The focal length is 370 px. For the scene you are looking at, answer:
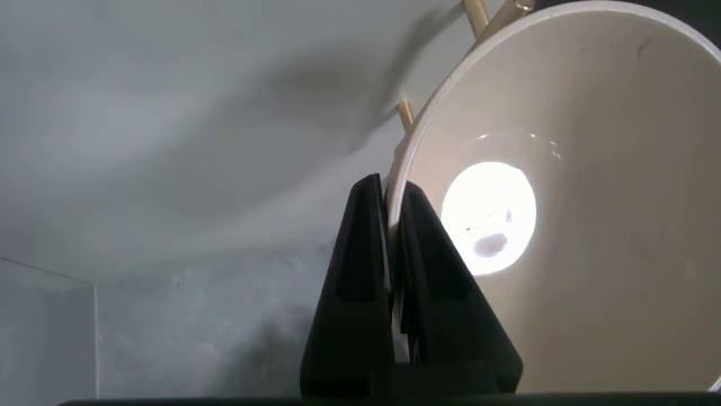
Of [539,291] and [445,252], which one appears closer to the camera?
[445,252]

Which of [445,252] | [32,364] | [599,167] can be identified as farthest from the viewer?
[32,364]

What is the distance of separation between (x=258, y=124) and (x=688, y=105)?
8.52 inches

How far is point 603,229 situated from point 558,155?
39mm

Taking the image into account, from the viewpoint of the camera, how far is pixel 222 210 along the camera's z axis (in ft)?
1.22

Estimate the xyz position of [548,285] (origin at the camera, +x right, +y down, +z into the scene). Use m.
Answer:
(0.088, 0.037, 0.171)

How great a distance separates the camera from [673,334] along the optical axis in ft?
0.46

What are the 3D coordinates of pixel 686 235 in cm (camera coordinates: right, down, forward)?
(13.1, 1.1, 14.6)

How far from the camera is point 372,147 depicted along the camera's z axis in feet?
1.05

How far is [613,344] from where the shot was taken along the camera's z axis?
0.15 metres

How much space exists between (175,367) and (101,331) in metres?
0.14

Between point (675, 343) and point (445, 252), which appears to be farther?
point (675, 343)

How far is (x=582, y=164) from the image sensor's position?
0.542 ft

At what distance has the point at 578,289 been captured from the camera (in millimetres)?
166

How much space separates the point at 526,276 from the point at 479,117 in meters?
0.08

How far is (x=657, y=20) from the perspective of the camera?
0.376 ft

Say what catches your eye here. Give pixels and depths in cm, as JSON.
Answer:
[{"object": "bowl", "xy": [564, 193], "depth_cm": 17.1}]

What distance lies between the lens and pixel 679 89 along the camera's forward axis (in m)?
0.13
